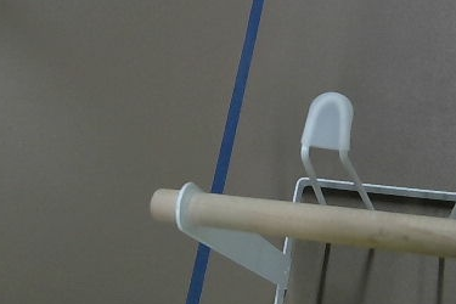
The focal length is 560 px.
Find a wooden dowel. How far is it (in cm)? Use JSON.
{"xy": [418, 234], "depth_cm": 18.8}
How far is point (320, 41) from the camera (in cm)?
43.8
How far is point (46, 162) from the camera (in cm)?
47.3
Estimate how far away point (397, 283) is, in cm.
35.2
